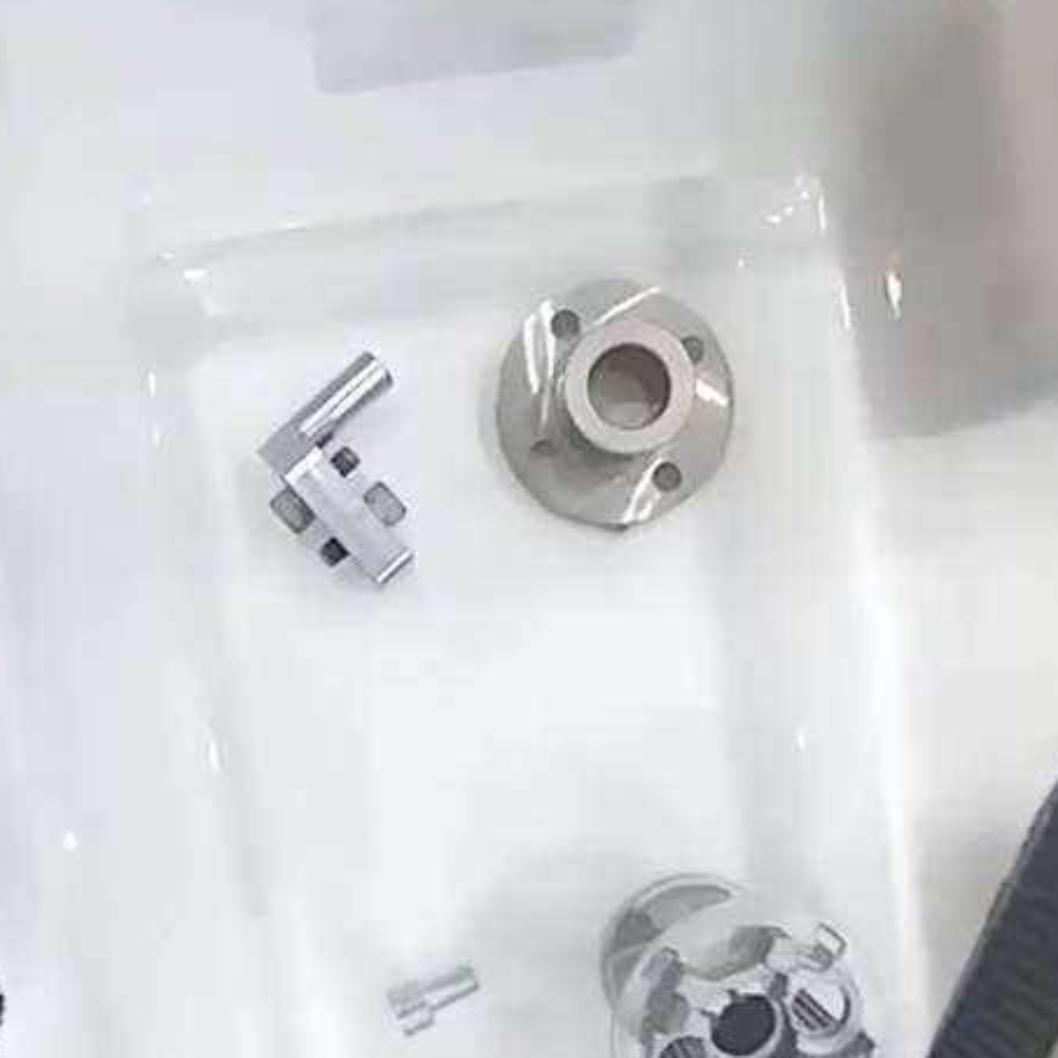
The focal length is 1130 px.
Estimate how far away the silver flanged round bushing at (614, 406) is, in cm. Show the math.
Physical span ≈ 5.9 cm
Endpoints: (614, 281), (614, 529)
Apparent span = 529 − 281 = 248 px
Distance = focal length × physical span ÷ apparent span = 1130 × 5.9 ÷ 248 = 26.9 cm
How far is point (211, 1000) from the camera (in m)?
0.279
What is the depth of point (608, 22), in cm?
20.9
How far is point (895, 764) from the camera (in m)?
0.287
